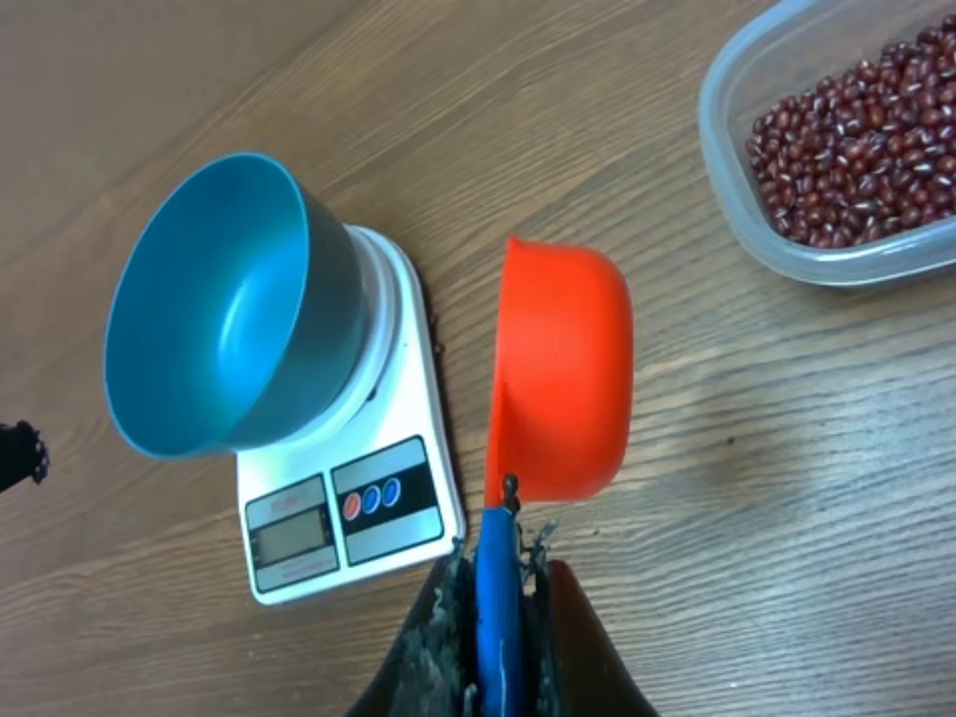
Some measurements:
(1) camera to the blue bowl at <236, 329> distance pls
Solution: 41.2 cm
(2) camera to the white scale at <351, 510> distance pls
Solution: 35.9 cm
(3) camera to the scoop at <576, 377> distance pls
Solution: 13.6 cm
